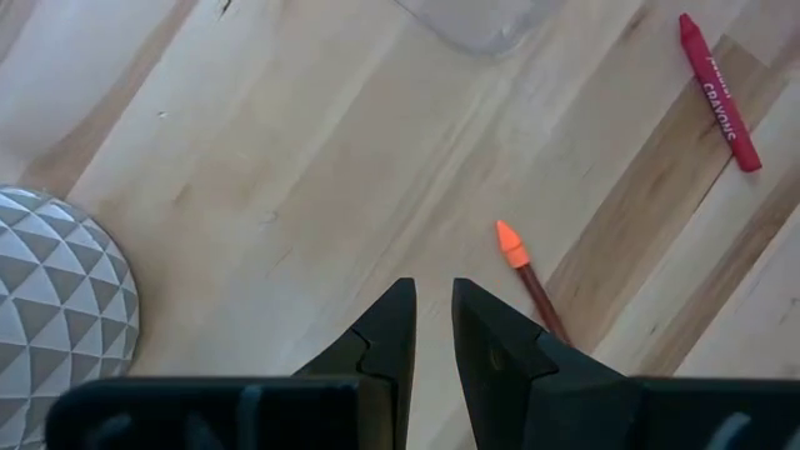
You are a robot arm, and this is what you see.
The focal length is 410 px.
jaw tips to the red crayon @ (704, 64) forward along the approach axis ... 12.3 cm
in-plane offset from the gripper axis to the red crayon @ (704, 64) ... 14.2 cm to the right, then 6.4 cm up
